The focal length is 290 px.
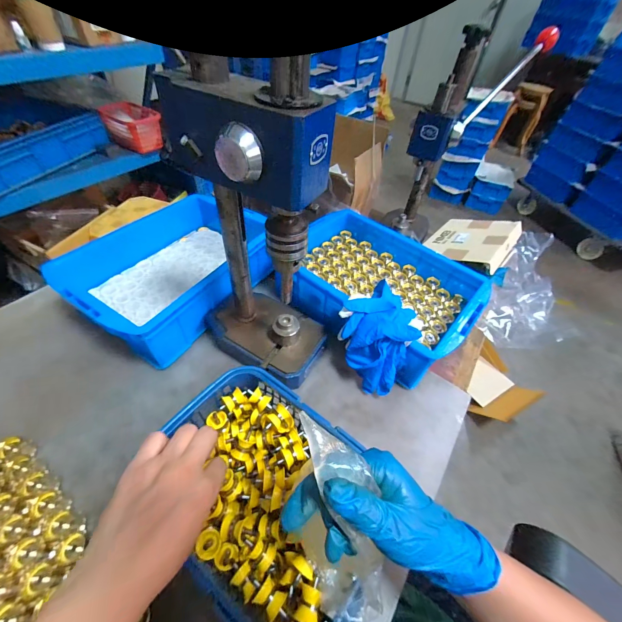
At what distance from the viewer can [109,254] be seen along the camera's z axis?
1.718 ft

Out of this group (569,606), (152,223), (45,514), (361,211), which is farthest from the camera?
(361,211)

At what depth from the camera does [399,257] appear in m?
0.62

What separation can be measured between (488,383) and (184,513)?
1.14 metres

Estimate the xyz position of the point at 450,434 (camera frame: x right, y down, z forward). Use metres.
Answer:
(0.217, 0.193, 0.449)

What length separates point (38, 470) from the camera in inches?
14.06

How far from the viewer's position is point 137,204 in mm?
1036

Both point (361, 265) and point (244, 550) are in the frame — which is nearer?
point (244, 550)

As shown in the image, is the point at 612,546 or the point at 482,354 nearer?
the point at 612,546

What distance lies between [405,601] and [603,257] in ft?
6.86

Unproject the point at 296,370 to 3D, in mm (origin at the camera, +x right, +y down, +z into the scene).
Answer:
(-23, 92, 449)

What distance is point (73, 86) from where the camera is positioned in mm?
1147

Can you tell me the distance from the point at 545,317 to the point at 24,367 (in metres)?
1.01

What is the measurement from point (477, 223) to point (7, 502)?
38.99 inches

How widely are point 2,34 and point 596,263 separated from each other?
260.3 cm

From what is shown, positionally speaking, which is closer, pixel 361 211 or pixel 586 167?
pixel 361 211

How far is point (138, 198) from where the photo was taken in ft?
3.48

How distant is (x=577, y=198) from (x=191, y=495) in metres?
2.27

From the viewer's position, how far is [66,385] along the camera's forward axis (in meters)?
0.46

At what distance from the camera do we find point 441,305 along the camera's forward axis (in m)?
0.54

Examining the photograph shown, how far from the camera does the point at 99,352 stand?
0.49 m

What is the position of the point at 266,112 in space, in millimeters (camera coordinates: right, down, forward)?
(-37, -163, 235)

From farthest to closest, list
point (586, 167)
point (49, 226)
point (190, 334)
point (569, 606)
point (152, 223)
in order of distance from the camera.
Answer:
point (586, 167) > point (49, 226) > point (152, 223) > point (190, 334) > point (569, 606)
